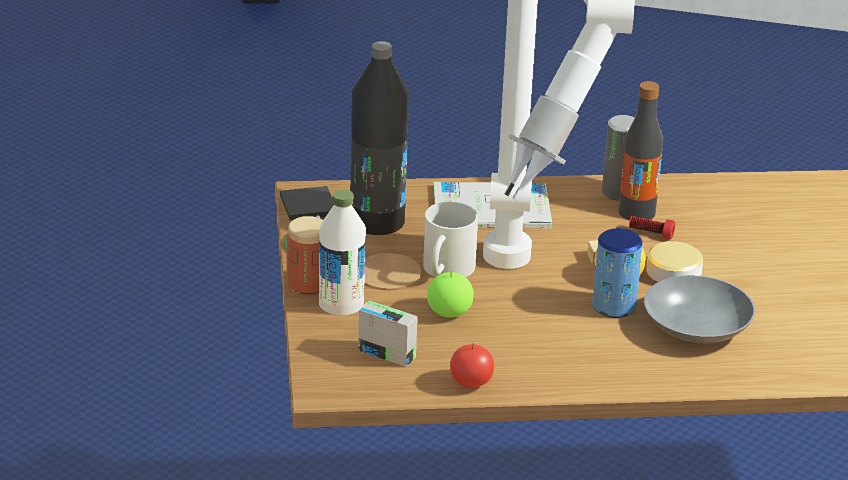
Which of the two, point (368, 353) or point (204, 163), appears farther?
point (204, 163)

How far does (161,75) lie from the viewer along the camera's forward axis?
5.871m

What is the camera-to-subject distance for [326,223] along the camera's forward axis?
3.184 m

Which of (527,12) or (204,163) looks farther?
(204,163)

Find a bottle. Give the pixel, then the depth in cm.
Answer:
(341, 257), 318.8 cm

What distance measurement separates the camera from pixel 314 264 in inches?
128.10

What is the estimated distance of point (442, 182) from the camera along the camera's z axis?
3.566m

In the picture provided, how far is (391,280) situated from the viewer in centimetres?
331.9

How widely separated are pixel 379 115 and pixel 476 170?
7.146 ft

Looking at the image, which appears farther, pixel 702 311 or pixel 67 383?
pixel 67 383

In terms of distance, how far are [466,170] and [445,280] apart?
7.504 ft

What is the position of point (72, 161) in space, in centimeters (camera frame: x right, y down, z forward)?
(-88.1, -19.7, 546.4)

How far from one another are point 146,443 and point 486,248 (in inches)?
54.05

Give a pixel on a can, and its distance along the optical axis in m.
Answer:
[673,260], 3.337 m

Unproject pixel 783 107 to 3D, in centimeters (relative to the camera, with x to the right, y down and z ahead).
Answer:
(96.2, -35.5, 583.4)

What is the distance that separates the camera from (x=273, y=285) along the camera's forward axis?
501.3 centimetres

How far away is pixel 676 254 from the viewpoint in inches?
131.95

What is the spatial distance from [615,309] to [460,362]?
30.4 cm

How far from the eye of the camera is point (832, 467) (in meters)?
4.500
